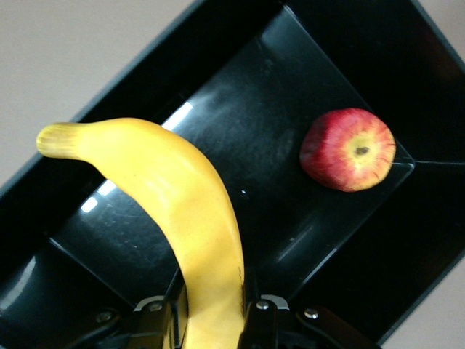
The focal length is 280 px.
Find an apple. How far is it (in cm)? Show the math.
Position in the image: (347, 150)
Opposite edges: (305, 135), (392, 163)
Size in pixels = √((392 − 305)² + (163 − 135)²) = 91 px
Real size ≈ 7.3 cm
Depth = focal length × real size ÷ size in pixels = 280 × 7.3 ÷ 91 = 22.5 cm
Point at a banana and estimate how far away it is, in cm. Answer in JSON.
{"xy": [152, 163], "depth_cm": 13.0}
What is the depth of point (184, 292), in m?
0.14
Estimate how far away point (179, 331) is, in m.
0.13
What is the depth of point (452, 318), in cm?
31.7
